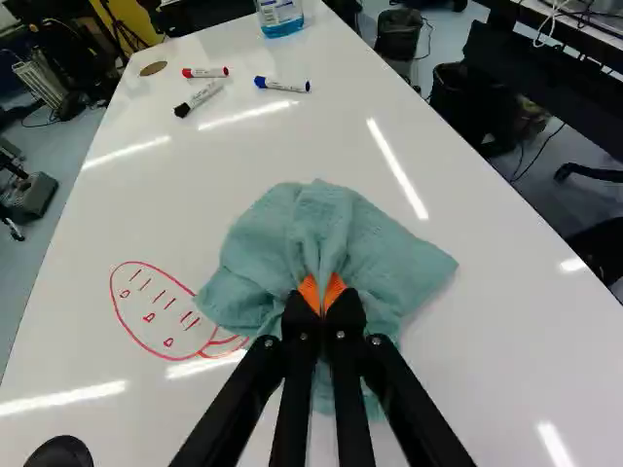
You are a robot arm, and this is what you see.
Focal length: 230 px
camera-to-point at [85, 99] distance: 253.7 centimetres.
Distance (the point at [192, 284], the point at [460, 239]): 28.4 centimetres.
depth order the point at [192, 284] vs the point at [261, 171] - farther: The point at [261, 171].
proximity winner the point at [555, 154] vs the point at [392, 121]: The point at [392, 121].
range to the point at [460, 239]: 23.5 centimetres.
